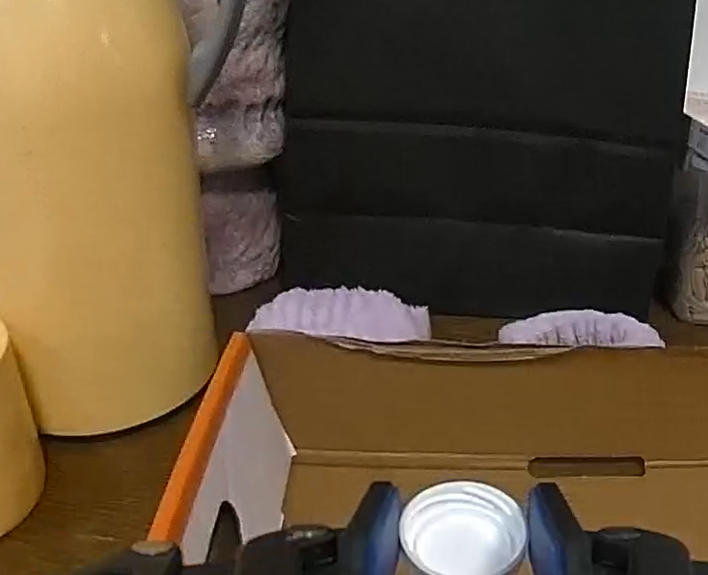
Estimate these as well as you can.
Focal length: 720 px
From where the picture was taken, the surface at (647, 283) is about 0.454 meters away.
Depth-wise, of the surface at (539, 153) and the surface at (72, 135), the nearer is the surface at (72, 135).
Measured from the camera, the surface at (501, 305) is 0.478 meters away.
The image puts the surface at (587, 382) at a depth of 0.308 meters.
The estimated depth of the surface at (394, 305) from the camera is 0.364 meters.
